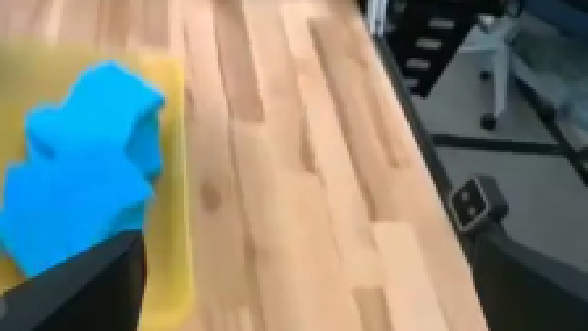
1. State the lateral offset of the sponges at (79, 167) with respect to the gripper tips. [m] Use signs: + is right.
-0.158
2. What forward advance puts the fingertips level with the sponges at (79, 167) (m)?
0.271
